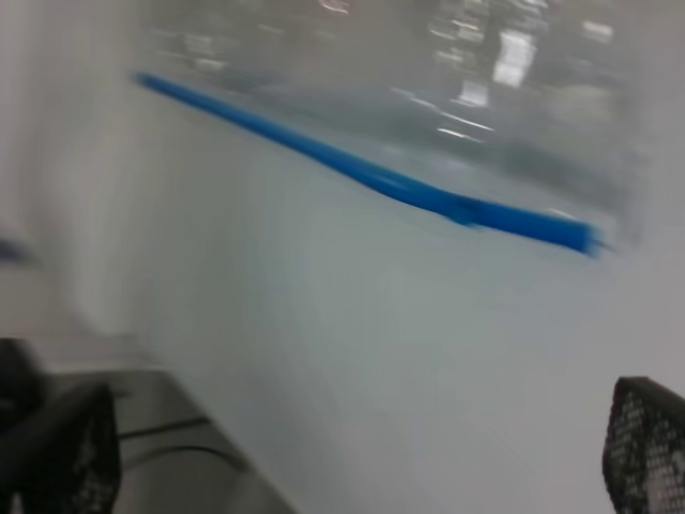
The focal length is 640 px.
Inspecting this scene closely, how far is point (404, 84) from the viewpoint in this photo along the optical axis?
0.30 m

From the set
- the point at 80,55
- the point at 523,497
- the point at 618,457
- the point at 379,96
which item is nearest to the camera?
the point at 618,457

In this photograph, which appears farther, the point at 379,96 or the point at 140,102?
the point at 140,102

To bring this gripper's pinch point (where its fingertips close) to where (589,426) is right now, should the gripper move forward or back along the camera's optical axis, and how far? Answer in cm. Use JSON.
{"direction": "forward", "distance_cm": 11.5}

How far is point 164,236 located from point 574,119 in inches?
12.06

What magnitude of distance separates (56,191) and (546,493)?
516 mm

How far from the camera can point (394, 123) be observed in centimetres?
30.9

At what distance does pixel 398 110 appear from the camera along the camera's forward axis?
307mm

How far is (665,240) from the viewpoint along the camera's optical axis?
0.722 feet

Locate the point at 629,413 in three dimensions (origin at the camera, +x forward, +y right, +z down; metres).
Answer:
(0.111, 0.049, 0.026)

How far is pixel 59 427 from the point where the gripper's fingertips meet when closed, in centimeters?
5.2

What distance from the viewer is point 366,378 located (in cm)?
31.6

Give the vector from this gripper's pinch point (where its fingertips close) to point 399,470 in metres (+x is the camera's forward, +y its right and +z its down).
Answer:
(0.177, 0.022, 0.065)

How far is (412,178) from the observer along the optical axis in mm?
297

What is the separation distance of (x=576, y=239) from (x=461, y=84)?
3.51 inches

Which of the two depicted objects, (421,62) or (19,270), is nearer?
(421,62)

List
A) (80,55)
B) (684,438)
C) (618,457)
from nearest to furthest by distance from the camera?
(684,438), (618,457), (80,55)

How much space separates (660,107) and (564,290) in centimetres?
7.2

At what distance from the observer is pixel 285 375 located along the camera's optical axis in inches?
14.22

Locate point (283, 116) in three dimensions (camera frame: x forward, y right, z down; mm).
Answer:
(371, -33, -83)

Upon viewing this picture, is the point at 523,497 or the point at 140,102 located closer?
the point at 523,497

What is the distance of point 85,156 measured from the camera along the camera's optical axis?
0.56m

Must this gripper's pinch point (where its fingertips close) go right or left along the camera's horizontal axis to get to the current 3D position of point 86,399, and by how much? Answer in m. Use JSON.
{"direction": "left", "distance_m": 0.047}

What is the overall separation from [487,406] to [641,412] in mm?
162

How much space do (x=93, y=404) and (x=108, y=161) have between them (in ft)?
1.50

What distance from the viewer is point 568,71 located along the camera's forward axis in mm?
249

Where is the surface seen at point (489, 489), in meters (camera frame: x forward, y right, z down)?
(0.263, 0.060, 0.092)
